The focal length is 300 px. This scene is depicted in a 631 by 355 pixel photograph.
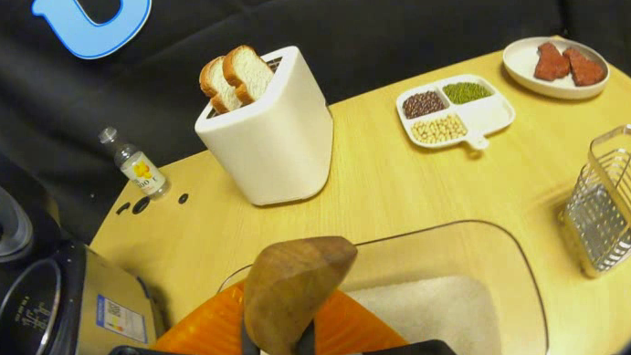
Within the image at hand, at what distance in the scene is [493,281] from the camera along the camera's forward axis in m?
0.22

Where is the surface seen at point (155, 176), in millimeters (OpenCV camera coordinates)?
(-325, 4, 538)

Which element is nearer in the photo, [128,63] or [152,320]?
[152,320]

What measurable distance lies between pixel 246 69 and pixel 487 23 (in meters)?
0.65

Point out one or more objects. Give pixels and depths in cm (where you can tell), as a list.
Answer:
- small bottle (136, 167): 49.3 cm
- wire chopstick holder (620, 199)
- wooden spoon (296, 286): 9.1 cm
- cooker (54, 318)

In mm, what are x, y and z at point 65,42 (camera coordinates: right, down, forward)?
(-544, -330, 397)

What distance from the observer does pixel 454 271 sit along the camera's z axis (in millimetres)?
247

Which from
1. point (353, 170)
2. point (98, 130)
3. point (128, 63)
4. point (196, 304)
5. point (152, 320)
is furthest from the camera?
point (98, 130)

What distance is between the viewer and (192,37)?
1.622 ft

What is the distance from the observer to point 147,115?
0.59 m

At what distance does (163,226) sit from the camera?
49.8 cm

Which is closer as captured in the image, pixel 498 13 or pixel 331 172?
pixel 331 172

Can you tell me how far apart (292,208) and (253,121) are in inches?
6.40

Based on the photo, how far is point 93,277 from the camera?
0.22 metres

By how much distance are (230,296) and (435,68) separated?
27.75 inches

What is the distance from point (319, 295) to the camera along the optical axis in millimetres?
94

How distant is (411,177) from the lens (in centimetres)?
36.2

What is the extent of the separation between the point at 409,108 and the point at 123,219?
2.144ft
